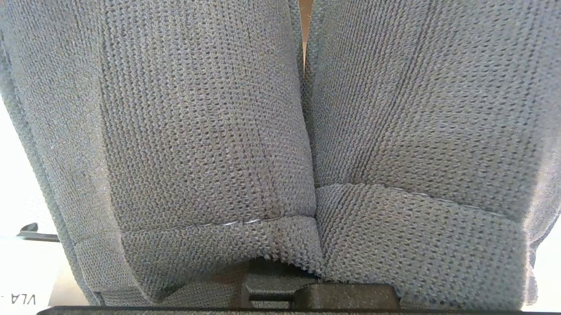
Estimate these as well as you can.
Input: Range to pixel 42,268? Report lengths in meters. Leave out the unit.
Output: 0.36
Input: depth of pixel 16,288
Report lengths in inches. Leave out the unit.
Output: 14
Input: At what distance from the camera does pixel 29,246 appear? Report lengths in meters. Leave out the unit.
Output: 0.37
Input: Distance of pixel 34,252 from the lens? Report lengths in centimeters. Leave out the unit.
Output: 37
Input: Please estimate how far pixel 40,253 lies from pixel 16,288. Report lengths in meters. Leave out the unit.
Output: 0.05
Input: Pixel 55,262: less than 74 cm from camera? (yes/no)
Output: Yes.
